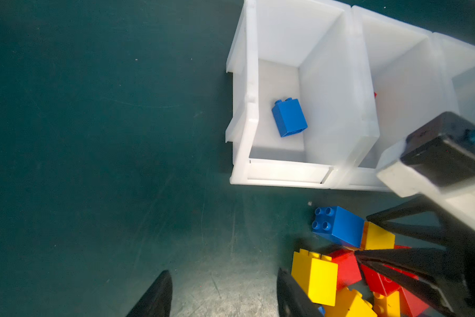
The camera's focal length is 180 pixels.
To line up with the gripper, the narrow blue lego at [336, 225] should be shifted sideways, as seen in the image, to the left.
From the red lego at [343, 258], the jaws are off to the left as seen in the photo.
